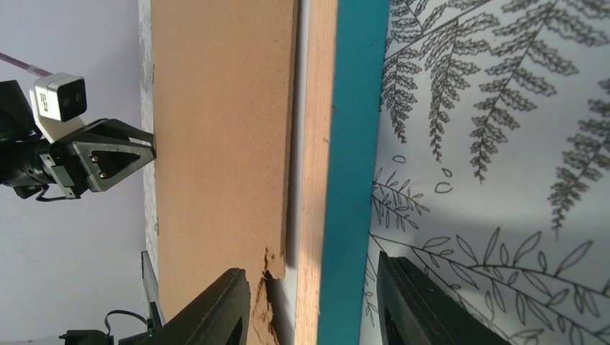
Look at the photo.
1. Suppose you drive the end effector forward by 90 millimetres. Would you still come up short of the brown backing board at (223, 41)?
Yep
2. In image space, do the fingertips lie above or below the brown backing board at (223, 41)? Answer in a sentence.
In the picture, the fingertips are below the brown backing board at (223, 41).
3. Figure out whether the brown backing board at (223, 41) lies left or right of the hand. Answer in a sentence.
To grasp the brown backing board at (223, 41), the jaws have to slide left.
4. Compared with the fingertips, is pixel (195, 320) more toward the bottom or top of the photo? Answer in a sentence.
Pixel (195, 320) is nearer the bottom of the photo than the fingertips.
